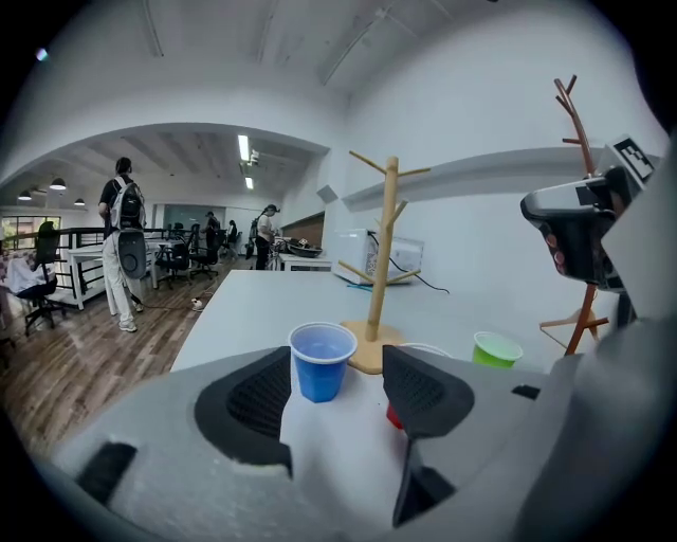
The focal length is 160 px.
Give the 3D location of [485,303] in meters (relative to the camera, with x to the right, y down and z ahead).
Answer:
(0.768, 0.177, 0.646)

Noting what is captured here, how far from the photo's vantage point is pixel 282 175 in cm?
433.6

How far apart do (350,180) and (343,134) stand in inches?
31.14

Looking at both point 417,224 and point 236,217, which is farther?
point 236,217

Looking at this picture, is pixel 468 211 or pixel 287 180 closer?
pixel 468 211

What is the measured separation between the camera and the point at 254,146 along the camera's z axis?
278.6 centimetres

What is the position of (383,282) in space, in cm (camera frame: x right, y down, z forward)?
(7.6, 2.1, 25.6)

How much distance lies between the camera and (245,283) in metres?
0.57

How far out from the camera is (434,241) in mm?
946

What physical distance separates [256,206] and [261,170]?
134.3cm

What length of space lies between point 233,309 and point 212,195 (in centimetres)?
606.2

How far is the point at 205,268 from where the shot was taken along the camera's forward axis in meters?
3.07

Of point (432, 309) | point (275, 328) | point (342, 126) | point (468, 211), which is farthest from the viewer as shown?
point (342, 126)

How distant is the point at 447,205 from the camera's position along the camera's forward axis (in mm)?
853

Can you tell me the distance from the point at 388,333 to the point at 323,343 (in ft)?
0.58

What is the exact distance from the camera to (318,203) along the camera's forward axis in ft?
8.80

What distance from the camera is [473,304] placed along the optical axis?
0.58 meters

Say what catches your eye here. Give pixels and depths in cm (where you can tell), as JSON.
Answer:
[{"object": "green cup", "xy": [497, 348]}, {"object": "blue cup", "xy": [322, 360], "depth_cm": 13.6}]
